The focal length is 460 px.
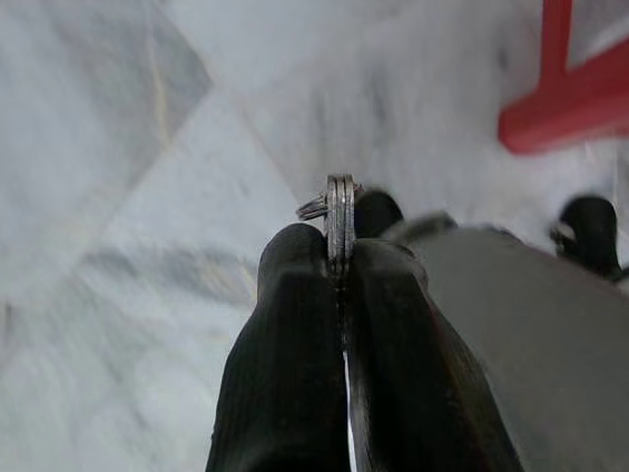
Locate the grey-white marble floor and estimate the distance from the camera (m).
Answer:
(79, 161), 0.637 m

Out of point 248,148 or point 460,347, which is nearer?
point 460,347

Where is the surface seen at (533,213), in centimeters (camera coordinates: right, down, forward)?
(29.0, -3.0, 59.9)

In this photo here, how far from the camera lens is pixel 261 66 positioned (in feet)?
1.972

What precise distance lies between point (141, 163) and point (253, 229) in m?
0.184

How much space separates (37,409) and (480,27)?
33.08 inches

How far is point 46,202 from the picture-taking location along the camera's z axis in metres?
0.647

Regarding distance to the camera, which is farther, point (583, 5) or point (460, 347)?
point (583, 5)

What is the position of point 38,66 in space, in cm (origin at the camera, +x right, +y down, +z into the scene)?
(-39.3, -24.2, 62.5)

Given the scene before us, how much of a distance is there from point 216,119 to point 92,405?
0.467 meters

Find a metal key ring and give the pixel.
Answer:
[337,218]

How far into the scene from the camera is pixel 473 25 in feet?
1.886

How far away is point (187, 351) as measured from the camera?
65.8cm

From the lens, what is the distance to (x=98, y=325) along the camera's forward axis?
2.173 feet

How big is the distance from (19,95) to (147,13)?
224mm

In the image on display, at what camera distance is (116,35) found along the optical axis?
610 millimetres

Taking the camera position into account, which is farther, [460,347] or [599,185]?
[599,185]

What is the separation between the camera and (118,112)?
62.2cm

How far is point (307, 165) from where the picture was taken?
2.011 ft
